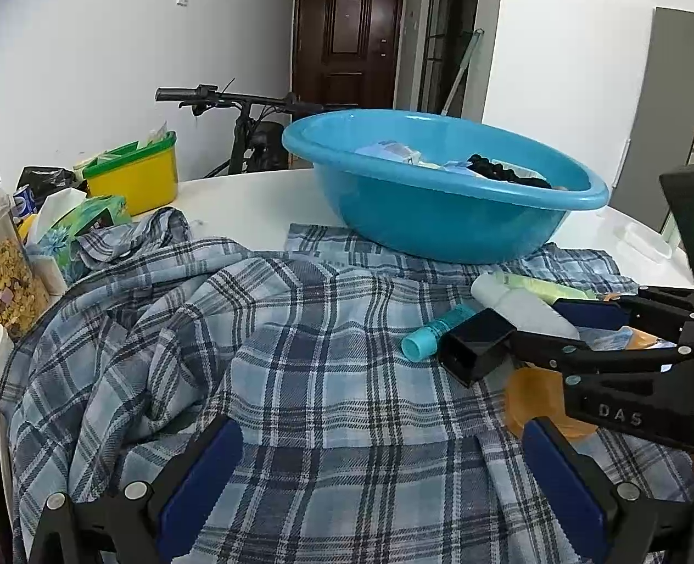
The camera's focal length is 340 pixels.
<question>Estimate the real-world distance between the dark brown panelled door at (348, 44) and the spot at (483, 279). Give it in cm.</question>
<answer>about 408.6 centimetres</answer>
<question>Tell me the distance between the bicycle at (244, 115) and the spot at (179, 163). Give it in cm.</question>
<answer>about 53.3 centimetres</answer>
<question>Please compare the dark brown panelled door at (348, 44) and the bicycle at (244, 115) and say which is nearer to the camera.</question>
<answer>the bicycle</answer>
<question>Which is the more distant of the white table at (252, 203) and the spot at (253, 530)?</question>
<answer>the white table at (252, 203)</answer>
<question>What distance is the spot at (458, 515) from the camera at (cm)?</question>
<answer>about 12.6 centimetres</answer>
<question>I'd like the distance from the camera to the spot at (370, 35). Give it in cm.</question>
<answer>about 316.1 centimetres</answer>
